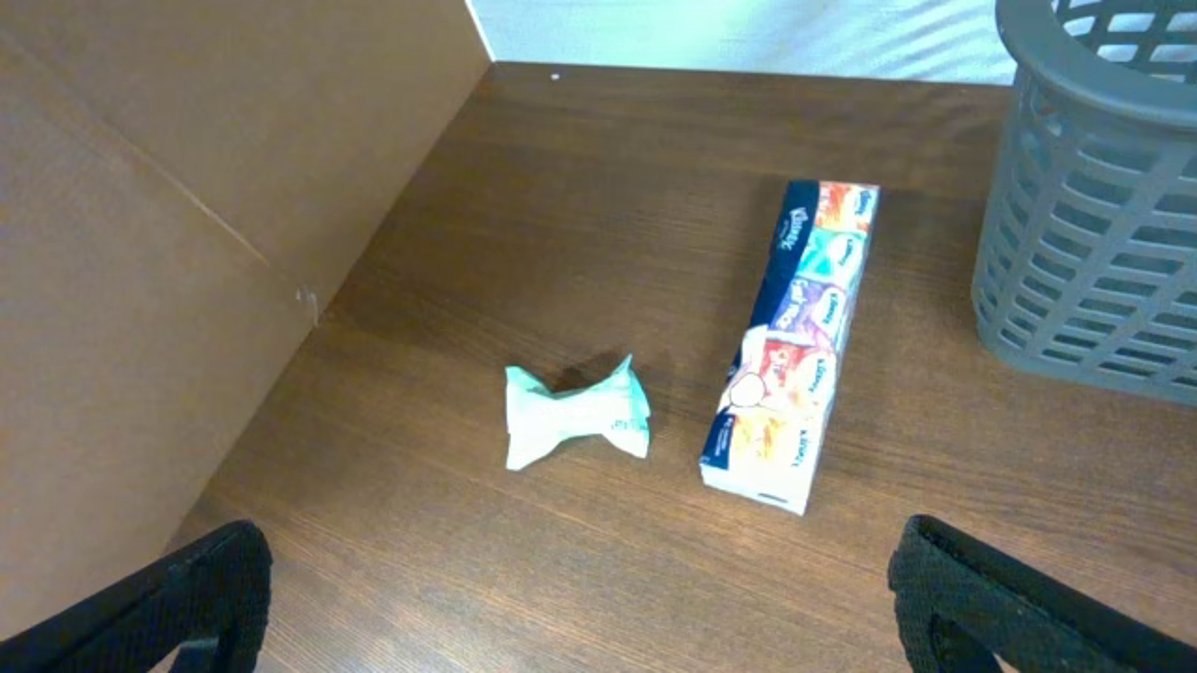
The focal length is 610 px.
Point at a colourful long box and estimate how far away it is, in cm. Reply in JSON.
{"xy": [758, 460], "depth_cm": 40.5}
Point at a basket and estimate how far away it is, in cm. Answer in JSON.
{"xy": [1087, 255], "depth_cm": 29.9}
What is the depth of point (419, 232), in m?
0.69
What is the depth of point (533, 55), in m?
0.79
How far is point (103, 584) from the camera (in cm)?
51.9
